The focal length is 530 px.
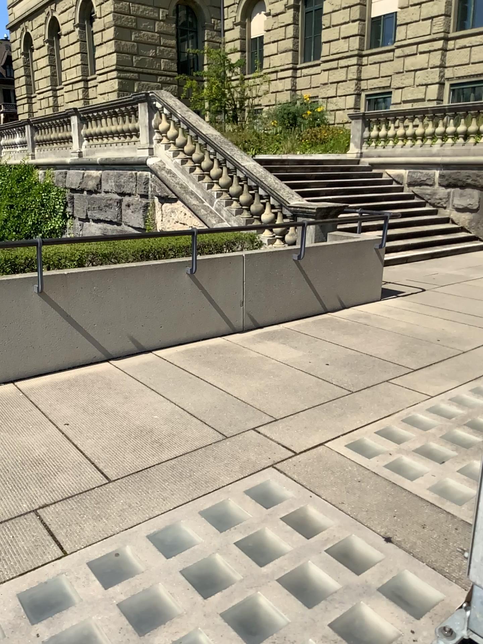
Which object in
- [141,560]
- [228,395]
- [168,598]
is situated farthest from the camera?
[228,395]

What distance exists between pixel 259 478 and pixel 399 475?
2.43 ft

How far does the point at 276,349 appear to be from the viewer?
15.5ft

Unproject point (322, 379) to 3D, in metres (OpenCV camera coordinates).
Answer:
(0.62, 0.50, 4.05)

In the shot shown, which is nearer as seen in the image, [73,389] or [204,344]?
[73,389]

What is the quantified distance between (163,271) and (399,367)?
2150 mm

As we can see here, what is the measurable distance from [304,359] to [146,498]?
86.7 inches

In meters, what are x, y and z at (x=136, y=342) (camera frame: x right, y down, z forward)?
(-0.90, 0.23, 4.57)

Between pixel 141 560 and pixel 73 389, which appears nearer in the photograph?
pixel 141 560

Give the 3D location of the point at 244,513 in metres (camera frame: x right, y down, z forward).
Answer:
(0.02, 0.91, 2.44)

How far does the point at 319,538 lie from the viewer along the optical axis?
7.49 ft

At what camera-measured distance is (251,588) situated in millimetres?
2010

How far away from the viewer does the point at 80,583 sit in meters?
2.03

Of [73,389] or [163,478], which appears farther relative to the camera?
[73,389]

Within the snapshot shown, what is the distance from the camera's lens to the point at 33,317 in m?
3.97

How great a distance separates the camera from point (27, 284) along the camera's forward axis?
3.90m

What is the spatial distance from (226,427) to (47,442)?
1.05m

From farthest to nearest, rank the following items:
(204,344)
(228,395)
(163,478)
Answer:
1. (204,344)
2. (228,395)
3. (163,478)

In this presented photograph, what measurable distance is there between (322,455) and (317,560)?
87 cm

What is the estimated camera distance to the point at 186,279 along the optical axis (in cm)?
482

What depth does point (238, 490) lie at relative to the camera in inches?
103

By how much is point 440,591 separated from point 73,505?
162 centimetres

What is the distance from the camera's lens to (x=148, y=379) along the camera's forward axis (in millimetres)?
4012
